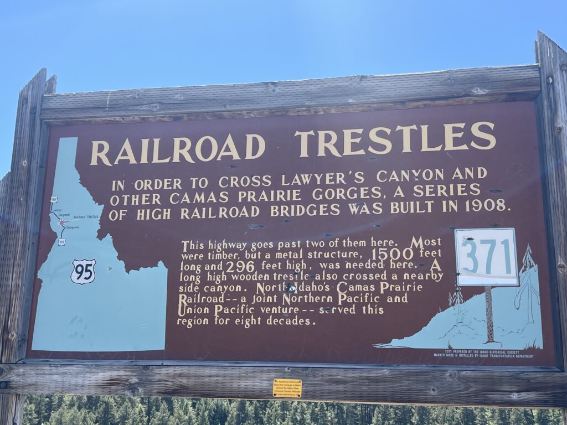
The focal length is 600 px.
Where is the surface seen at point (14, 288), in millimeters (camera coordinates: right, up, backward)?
(-1971, -557, -4367)

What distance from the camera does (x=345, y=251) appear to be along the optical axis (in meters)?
4.07

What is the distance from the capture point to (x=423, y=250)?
3.97m

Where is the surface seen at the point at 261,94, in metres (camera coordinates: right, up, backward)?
(-0.16, 0.89, -4.48)

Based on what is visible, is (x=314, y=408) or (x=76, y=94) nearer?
(x=76, y=94)

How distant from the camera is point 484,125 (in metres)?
4.14

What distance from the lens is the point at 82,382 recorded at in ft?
13.5

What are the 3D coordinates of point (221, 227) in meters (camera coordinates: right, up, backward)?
(-0.44, -0.11, -4.27)

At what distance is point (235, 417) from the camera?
1543 inches

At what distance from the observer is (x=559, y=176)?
391 centimetres

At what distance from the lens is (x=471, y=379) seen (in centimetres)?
370

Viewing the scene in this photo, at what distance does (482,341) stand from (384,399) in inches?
28.3

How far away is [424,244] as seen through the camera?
13.0ft

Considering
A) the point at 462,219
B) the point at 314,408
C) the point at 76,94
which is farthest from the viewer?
the point at 314,408

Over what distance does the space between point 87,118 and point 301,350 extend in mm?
2442

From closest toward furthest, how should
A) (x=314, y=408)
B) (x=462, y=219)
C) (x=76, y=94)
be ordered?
1. (x=462, y=219)
2. (x=76, y=94)
3. (x=314, y=408)

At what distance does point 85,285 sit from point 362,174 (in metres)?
2.16

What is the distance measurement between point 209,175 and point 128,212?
25.9 inches

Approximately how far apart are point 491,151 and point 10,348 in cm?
365

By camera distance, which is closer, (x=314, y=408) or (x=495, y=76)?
(x=495, y=76)

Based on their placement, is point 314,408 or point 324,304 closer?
point 324,304

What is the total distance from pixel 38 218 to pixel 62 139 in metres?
0.65

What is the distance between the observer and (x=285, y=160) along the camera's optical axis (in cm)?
434
